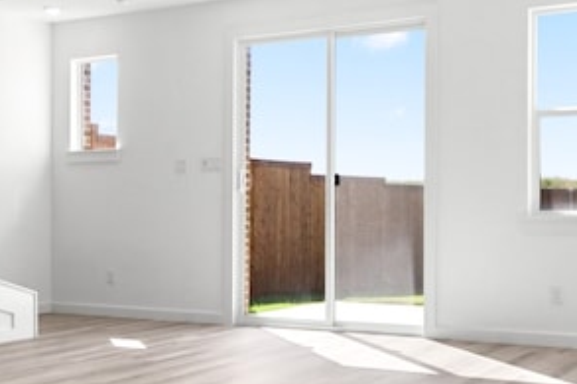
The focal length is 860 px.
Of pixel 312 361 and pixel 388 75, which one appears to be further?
pixel 388 75

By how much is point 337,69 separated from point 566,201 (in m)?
2.10

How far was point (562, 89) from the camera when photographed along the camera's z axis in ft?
18.8

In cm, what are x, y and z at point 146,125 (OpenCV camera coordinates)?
(-121, -58, 769)

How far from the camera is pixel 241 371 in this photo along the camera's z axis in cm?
503

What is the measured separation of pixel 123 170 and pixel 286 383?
3690 millimetres

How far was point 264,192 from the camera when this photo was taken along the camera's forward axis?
715cm

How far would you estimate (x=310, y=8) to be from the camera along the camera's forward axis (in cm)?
678

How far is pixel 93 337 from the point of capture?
6.59 metres

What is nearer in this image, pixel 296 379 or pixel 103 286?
pixel 296 379

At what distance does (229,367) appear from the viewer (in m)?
5.17

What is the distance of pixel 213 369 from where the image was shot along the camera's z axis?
16.8 ft

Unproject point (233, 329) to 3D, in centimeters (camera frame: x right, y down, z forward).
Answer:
(-42, 107, 682)

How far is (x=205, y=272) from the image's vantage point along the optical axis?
7.30 meters

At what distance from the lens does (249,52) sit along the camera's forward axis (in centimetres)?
724

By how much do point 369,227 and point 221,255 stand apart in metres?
1.35

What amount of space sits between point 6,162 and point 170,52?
5.72 feet

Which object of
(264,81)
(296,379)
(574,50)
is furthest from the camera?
(264,81)

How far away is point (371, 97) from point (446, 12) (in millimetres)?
891

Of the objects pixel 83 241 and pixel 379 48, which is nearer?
pixel 379 48

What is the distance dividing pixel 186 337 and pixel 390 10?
2832 mm

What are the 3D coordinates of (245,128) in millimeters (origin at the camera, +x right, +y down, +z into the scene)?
(-347, -522, 7239)

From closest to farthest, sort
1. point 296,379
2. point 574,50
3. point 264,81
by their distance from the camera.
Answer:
point 296,379 → point 574,50 → point 264,81
